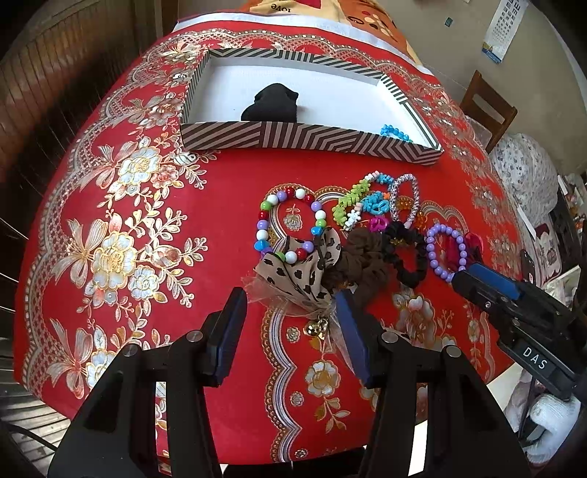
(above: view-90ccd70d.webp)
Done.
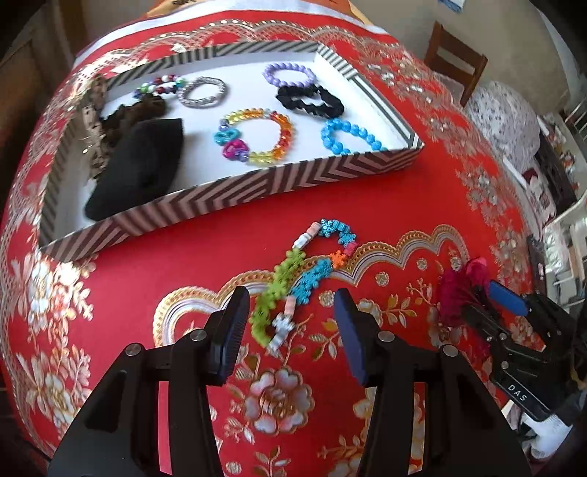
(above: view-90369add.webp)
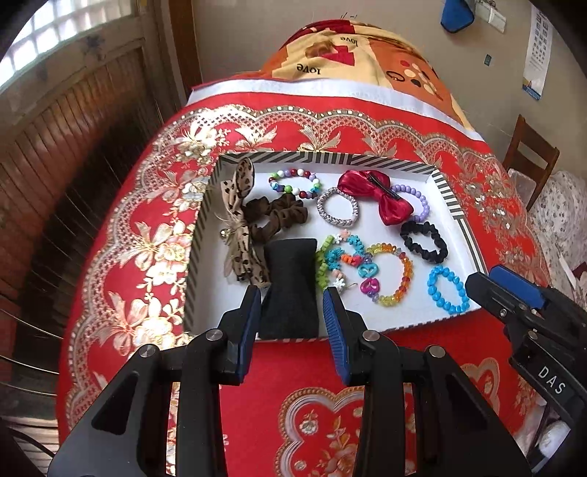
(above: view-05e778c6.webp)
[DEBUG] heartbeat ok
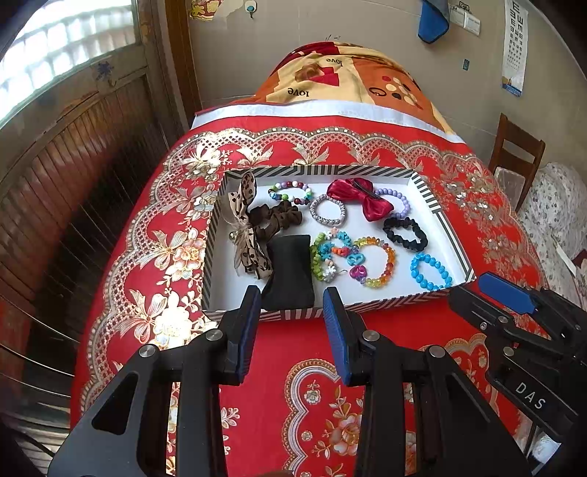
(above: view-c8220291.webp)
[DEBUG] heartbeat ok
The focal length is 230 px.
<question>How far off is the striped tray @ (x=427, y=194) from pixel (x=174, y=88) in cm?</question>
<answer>77.4 cm</answer>
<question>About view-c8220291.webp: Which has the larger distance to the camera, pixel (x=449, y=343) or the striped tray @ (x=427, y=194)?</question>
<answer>the striped tray @ (x=427, y=194)</answer>
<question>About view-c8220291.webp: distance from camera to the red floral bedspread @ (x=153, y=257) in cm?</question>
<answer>28.2 cm</answer>
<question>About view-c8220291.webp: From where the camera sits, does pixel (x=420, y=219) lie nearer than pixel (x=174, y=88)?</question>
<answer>yep</answer>
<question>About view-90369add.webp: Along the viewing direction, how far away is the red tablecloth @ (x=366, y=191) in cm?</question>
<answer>18.2 cm</answer>
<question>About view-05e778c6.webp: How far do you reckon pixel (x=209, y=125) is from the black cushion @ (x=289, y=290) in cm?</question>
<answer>34.2 cm</answer>
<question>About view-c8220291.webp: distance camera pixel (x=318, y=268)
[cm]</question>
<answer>26.5 cm</answer>
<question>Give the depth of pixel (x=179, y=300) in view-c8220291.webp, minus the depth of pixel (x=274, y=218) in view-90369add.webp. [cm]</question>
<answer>8.6 cm</answer>
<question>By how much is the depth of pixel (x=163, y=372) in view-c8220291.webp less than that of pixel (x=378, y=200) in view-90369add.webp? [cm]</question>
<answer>11.9 cm</answer>
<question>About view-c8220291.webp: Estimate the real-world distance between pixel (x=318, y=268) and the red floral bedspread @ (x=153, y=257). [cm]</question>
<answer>22.8 cm</answer>
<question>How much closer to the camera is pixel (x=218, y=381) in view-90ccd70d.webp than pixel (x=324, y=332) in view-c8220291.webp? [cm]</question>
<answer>16.2 cm</answer>
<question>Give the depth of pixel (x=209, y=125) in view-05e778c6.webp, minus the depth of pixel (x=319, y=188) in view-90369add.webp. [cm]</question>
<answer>18.2 cm</answer>
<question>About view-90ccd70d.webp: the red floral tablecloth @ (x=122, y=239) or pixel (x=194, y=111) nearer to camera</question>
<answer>the red floral tablecloth @ (x=122, y=239)</answer>
